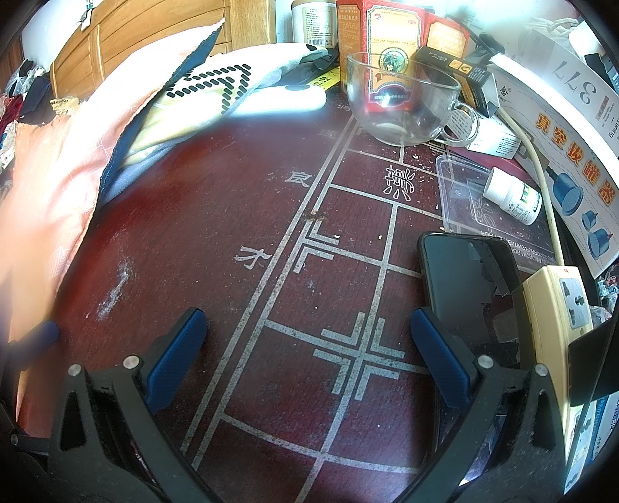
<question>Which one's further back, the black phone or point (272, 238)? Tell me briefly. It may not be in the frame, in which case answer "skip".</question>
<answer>Point (272, 238), it's more distant.</answer>
